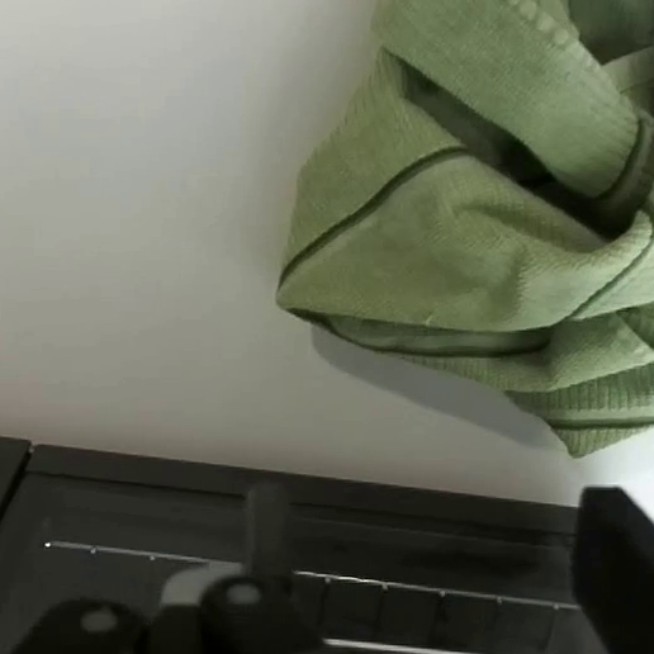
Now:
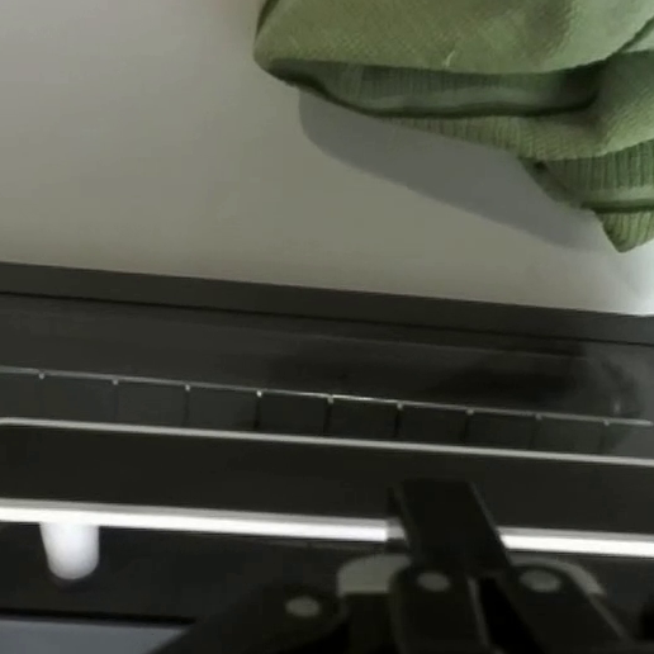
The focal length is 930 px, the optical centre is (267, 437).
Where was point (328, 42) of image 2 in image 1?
[335, 300]
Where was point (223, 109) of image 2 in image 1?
[250, 330]
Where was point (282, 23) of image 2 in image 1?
[298, 282]
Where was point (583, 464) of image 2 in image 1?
out of view
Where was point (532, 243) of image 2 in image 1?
[503, 443]
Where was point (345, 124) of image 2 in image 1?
[348, 345]
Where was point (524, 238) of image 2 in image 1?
[495, 438]
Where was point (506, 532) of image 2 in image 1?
out of view
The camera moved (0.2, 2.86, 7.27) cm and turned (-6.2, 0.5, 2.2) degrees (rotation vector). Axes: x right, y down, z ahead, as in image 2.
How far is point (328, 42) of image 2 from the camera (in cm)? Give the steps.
Match in image 1: (335, 300)
Lens distortion: small
Without the rotation = (335, 300) rotated by (6.2, -0.5, -2.2) degrees = (321, 193)
Parallax in y = 193 - 42 = 151 px
Pixels from centre = 193 - 437 = -244 px
Depth = (focal length * move down - pixels from centre * move ahead) / parallax = (930 * 2.86 - (-244) * 7.27) / 151 = (2659.8 - (-1773.88)) / 151 = 4433.68 / 151 = 29.4 cm
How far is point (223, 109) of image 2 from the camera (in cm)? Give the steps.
Match in image 1: (250, 330)
Lens distortion: small
Without the rotation = (250, 330) rotated by (6.2, -0.5, -2.2) degrees = (235, 227)
Parallax in y = 227 - 109 = 118 px
Pixels from centre = 227 - 437 = -210 px
Depth = (focal length * move down - pixels from centre * move ahead) / parallax = (930 * 2.86 - (-210) * 7.27) / 118 = (2659.8 - (-1526.7)) / 118 = 4186.5 / 118 = 35.5 cm
